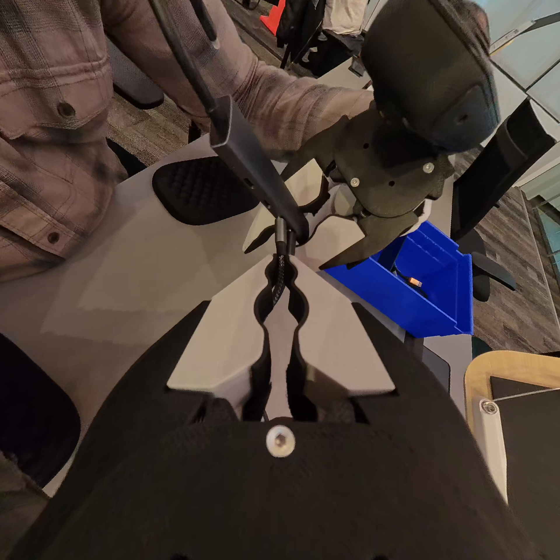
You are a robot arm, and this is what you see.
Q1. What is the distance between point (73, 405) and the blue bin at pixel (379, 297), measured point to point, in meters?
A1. 0.454

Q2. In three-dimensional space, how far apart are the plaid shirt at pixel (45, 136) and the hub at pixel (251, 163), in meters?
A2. 0.263

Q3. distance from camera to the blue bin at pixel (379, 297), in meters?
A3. 0.439

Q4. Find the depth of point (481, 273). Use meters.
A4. 1.004

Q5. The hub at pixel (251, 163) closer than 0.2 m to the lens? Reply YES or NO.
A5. YES

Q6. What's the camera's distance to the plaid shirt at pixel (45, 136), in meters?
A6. 0.228

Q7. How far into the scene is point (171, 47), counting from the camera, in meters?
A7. 0.070

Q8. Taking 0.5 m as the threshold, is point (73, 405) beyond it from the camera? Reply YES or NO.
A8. NO

